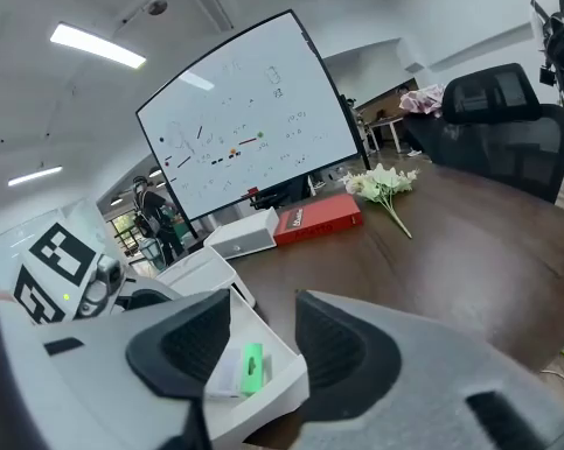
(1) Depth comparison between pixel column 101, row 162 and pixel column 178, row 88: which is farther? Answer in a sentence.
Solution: Of pixel column 101, row 162 and pixel column 178, row 88, the one with the larger depth is pixel column 101, row 162.
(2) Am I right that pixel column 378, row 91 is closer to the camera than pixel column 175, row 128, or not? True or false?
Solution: False.
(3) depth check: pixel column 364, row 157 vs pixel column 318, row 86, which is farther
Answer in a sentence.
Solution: In terms of distance to the camera, between pixel column 364, row 157 and pixel column 318, row 86 the larger belongs to pixel column 364, row 157.
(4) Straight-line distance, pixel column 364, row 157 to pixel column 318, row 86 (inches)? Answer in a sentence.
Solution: Pixel column 364, row 157 and pixel column 318, row 86 sit about 17.6in from each other.
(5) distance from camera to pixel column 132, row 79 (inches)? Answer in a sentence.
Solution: Seen from the camera, pixel column 132, row 79 lies at a depth of 77.4in.
